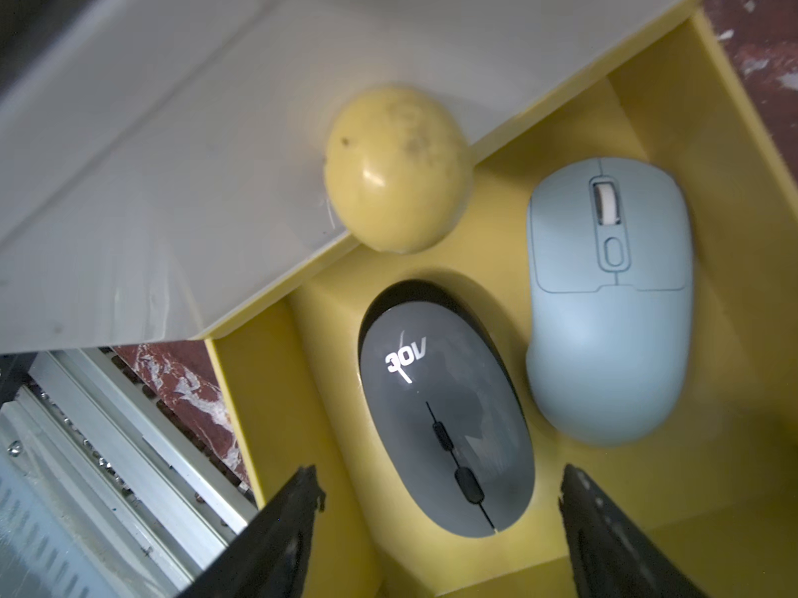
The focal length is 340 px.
[request] Find the gripper-frame vertical offset from the pointing axis to the pale blue oval plastic mouse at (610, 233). Measure in centimetres.
[reply] Up by 5 cm.
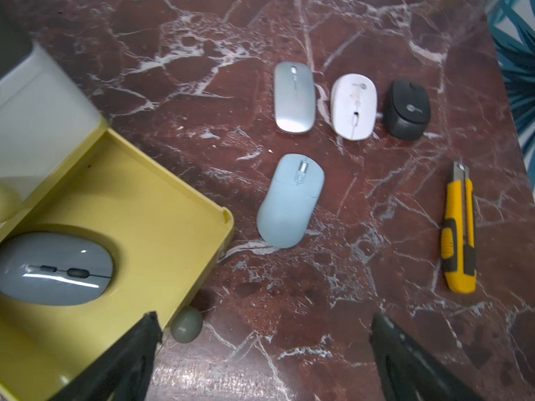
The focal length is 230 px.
[request] Find the gripper-frame vertical offset from the pointing axis to the silver mouse at (294, 91). Measure in centimetres.
[reply] Up by 7 cm.
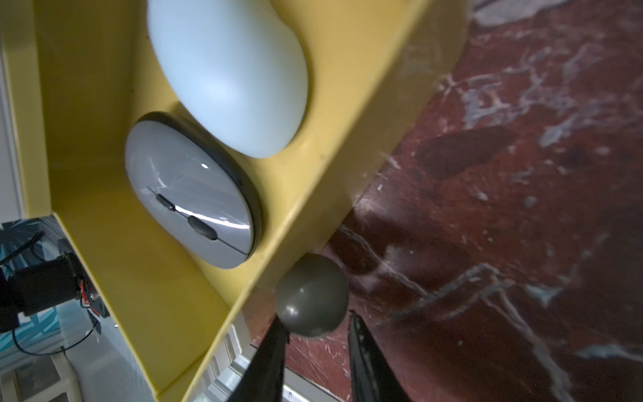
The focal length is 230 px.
[request] Find the gripper-frame vertical offset from the pointing axis to the pale blue oval plastic mouse at (228, 52). Measure in centimetres.
[reply] Up by 9 cm.
